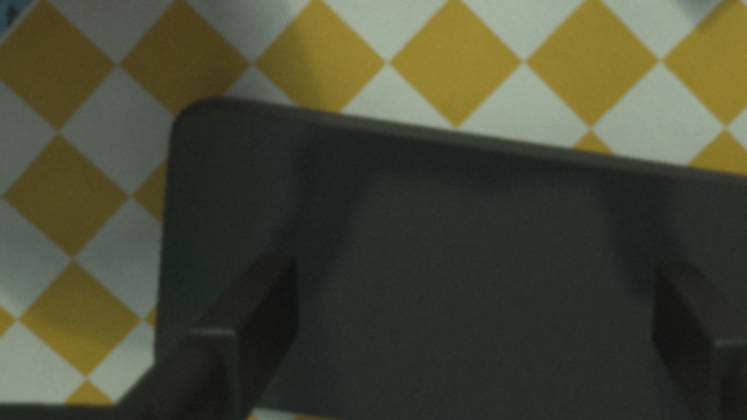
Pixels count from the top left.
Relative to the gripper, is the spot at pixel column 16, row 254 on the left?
Yes.
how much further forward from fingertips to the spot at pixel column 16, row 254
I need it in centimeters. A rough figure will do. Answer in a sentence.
Depth-wise, along the approach, the spot at pixel column 16, row 254 lies in front of the fingers by 2cm.
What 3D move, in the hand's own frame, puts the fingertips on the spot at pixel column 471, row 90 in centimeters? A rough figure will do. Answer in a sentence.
For the tool tip to get to the spot at pixel column 471, row 90, move it 0cm to the left, 4cm up and 2cm forward.
